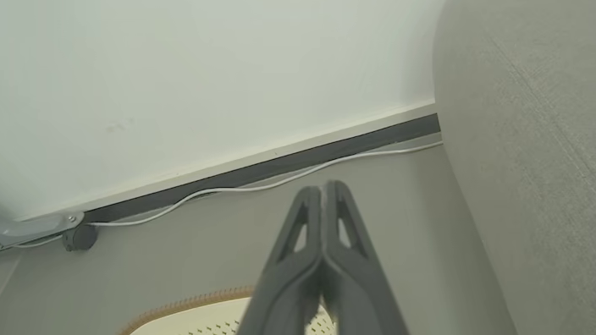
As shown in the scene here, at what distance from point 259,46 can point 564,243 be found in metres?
0.555

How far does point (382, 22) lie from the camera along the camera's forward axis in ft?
2.153

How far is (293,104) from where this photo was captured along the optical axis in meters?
0.766

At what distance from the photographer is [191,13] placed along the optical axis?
647 millimetres

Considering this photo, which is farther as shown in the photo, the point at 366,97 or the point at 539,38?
the point at 366,97

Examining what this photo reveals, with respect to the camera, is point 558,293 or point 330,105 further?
point 330,105

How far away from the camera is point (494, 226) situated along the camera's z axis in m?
0.365

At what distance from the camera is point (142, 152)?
0.846 metres

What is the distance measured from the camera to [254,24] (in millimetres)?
659

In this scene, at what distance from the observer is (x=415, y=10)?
2.106 ft

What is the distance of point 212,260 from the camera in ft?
2.519

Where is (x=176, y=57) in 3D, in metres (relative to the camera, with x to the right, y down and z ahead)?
(-0.203, -0.185, 0.700)

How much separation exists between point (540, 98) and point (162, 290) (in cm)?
68.7

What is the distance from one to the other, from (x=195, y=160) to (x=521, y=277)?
671 mm

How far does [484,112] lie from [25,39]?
0.699 m

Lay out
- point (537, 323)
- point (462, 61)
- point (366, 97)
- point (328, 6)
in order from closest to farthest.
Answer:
point (537, 323)
point (462, 61)
point (328, 6)
point (366, 97)

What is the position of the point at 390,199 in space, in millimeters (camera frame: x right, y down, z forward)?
(159, 54, 719)

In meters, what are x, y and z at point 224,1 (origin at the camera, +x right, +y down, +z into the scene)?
(-0.112, -0.253, 0.633)

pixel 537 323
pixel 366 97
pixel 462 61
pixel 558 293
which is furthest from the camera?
pixel 366 97

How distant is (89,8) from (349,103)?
44.8cm

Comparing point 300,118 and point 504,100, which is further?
point 300,118

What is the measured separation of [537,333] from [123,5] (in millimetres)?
668

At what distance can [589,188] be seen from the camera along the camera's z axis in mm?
226
